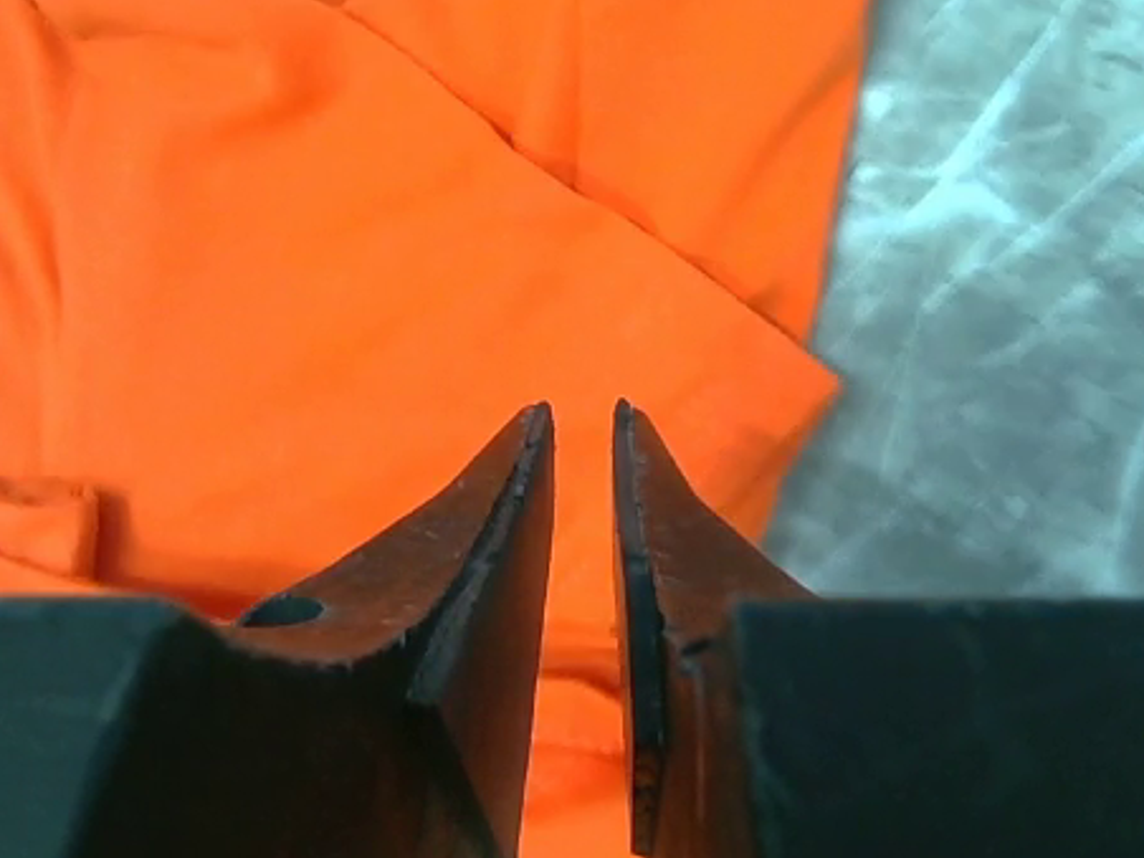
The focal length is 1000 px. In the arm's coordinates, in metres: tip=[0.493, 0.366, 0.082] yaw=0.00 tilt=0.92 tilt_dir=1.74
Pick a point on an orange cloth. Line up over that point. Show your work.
Orange cloth: pixel (287, 150)
Spot straight below the gripper: (655, 405)
Gap right in the image ≈ -0.084 m
Gap up in the image ≈ 0.056 m
Image right, in the arm's axes = (cos(yaw), sin(yaw)) = (cos(0.00), sin(0.00)) = (1.000, 0.000)
Image up, in the arm's axes = (-sin(yaw), cos(yaw)) = (0.000, 1.000)
Move = gap right × image right + gap up × image up = -0.084 × (1.000, 0.000) + 0.056 × (0.000, 1.000) = (-0.084, 0.056) m
Goal = tip + move = (0.493, 0.366) + (-0.084, 0.056) = (0.409, 0.422) m
Distance to move = √((-0.084)² + 0.056²) = 0.101 m
Already lined up (within 0.02 m)? 0.101 ≥ 0.02, so no
